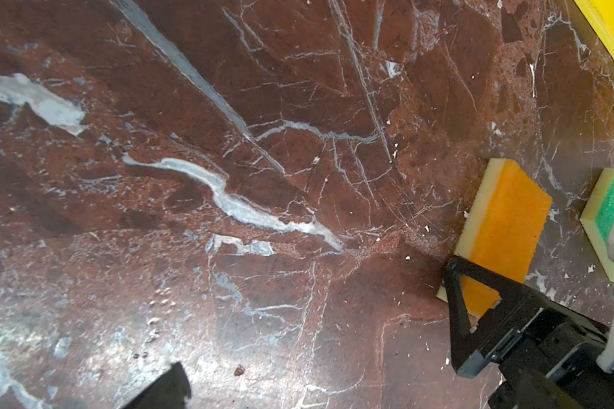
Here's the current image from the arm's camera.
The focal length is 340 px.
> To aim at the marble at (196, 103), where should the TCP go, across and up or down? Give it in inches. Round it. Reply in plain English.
In its own frame, the gripper should go toward the marble at (196, 103) by 3in left and 2in up.
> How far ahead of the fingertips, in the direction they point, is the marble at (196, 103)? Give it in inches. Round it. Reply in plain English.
The fingertips would come level with the marble at (196, 103) after a forward move of 4in.
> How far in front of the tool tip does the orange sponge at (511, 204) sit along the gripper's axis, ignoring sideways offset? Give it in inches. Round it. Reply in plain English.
Measured along the approach axis, the fingertips are short of the orange sponge at (511, 204) by 7in.
